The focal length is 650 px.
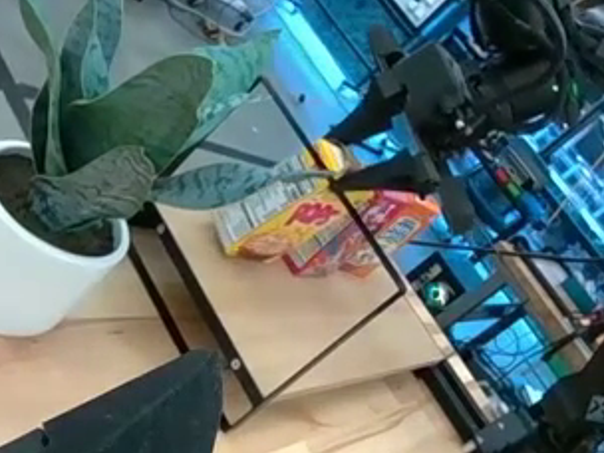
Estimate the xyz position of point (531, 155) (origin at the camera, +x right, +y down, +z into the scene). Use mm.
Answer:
(1210, -372, 3301)

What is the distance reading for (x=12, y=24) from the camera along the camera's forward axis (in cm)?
240.0

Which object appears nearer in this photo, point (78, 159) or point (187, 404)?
point (187, 404)

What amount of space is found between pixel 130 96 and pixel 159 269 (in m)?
0.273

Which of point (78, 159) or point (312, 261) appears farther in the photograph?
point (312, 261)

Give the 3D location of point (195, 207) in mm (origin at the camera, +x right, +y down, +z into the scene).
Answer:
(-58, -10, 371)

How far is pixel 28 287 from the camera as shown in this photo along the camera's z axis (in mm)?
380

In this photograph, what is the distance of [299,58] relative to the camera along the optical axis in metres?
3.744

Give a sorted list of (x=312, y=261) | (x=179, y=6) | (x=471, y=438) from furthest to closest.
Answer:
(x=179, y=6)
(x=471, y=438)
(x=312, y=261)

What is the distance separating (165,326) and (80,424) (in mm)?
448

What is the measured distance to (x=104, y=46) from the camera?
1.239ft

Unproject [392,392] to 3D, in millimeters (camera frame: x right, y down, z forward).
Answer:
(106, 193, 732)

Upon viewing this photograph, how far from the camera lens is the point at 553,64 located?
483 mm

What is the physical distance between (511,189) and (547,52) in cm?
297.9

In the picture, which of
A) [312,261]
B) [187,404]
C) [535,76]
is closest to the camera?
[187,404]

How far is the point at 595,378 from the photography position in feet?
2.321

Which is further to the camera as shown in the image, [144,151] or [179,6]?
[179,6]

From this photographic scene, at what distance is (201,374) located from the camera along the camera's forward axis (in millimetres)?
97

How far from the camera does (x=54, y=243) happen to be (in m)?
0.388

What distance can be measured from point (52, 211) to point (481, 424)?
64.1cm

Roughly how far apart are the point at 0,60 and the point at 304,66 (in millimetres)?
1847

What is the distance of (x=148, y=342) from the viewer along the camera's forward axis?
0.488m

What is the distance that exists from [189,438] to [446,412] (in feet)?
2.525
